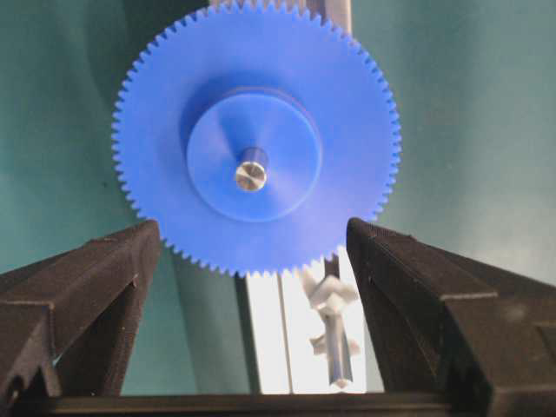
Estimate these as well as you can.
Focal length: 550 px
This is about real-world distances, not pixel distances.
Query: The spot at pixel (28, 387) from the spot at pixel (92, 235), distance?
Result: Around 22.2 cm.
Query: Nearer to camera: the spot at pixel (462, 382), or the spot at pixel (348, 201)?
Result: The spot at pixel (462, 382) is closer to the camera.
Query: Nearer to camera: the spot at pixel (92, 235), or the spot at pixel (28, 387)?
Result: The spot at pixel (28, 387) is closer to the camera.
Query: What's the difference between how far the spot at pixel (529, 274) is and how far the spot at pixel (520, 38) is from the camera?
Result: Around 4.6 cm deeper.
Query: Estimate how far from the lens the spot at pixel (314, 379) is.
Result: About 30.8 cm from the camera.
